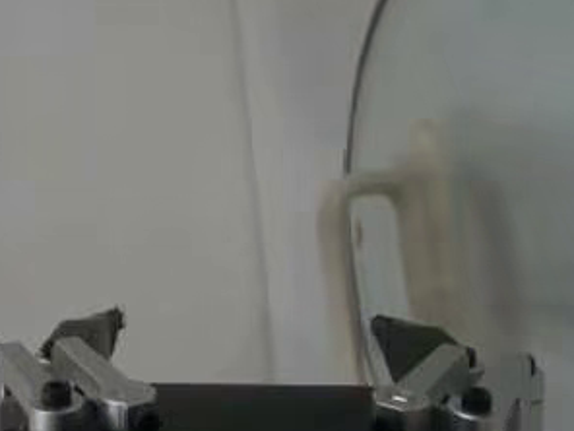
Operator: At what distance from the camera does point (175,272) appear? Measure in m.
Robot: 0.613
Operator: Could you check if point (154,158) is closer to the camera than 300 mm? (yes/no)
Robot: No
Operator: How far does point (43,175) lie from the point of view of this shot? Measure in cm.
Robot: 58.4
